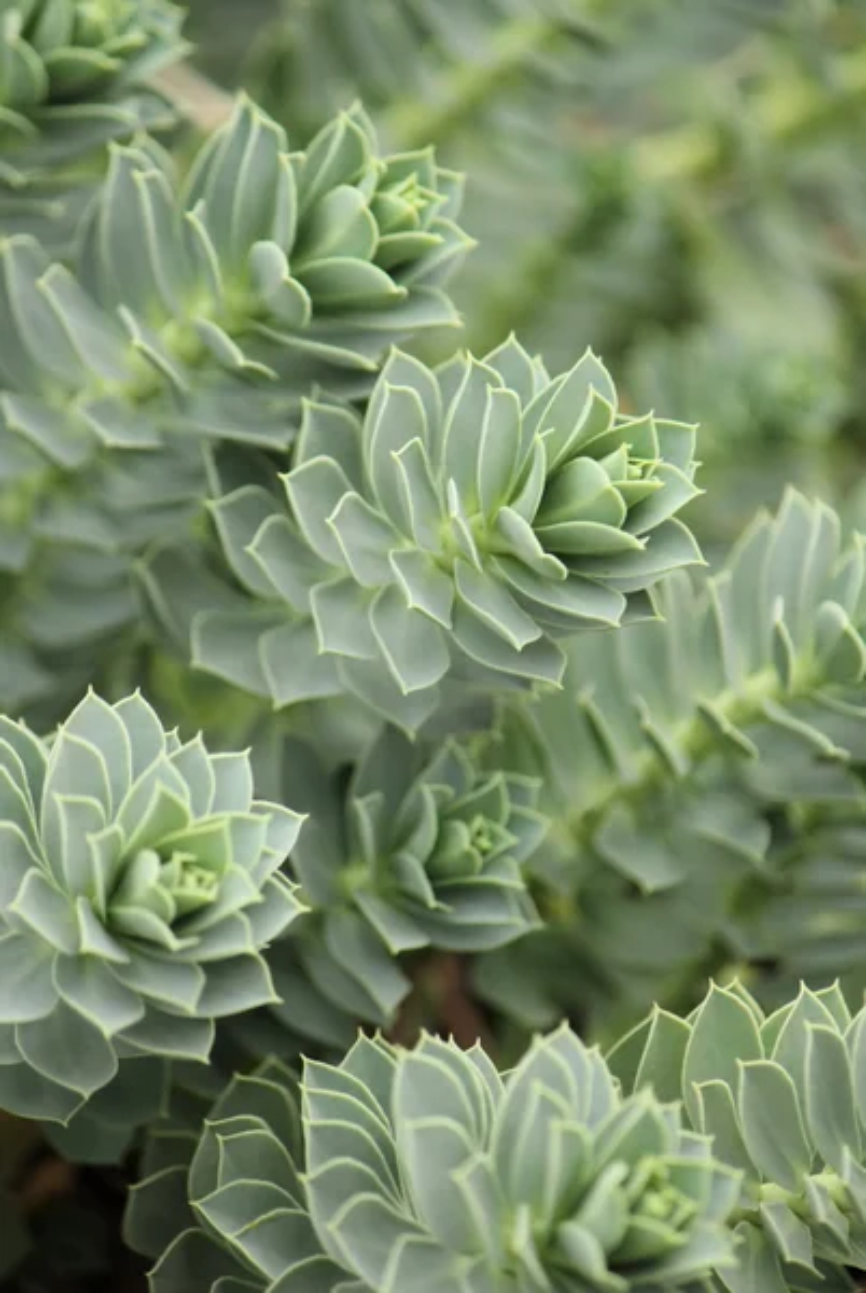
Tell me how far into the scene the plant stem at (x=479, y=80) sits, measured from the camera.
The camera sees the plant stem at (x=479, y=80) at a depth of 59.9 centimeters.

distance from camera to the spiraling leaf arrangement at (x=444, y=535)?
From the viewpoint of this photo, the spiraling leaf arrangement at (x=444, y=535) is 40.7 centimeters away.

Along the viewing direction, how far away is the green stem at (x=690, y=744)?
From where the picture was taken, the green stem at (x=690, y=744) is about 45.5 centimeters away.

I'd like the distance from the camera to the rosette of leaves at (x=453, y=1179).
Seen from the camera, the rosette of leaves at (x=453, y=1179) lies at a depth of 35.5 centimeters.

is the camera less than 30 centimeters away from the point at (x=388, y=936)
Nope

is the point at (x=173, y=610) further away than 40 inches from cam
Nope

